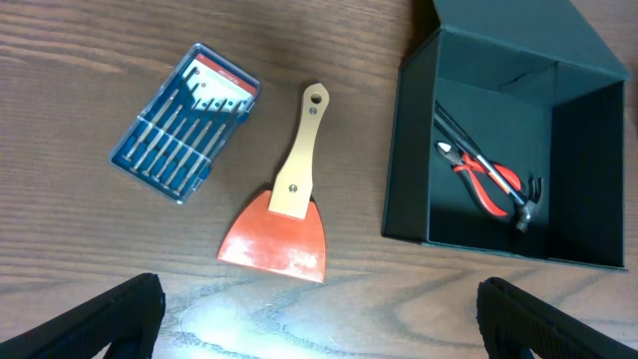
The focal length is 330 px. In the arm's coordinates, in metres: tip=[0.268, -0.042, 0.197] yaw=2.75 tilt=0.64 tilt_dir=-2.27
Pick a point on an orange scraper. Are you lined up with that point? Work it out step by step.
Orange scraper: at (275, 237)
Spot straight below the gripper: (270, 250)
Gap right in the picture ≈ 0.004 m
Gap up in the picture ≈ 0.011 m
Picture right, in the arm's axes = (cos(yaw), sin(yaw)) = (cos(2.75), sin(2.75)) = (-0.924, 0.382)
Picture up, in the arm's axes = (-sin(yaw), cos(yaw)) = (-0.382, -0.924)
Move = gap right · picture right + gap up · picture up = 0.004 · (-0.924, 0.382) + 0.011 · (-0.382, -0.924) = (-0.008, -0.009) m
New position = tip + move = (0.268, -0.042) + (-0.008, -0.009) = (0.260, -0.051) m
Distance to move = √((-0.008)² + (-0.009)²) = 0.012 m
Lined up (within 0.02 m)? 0.012 < 0.02, so yes
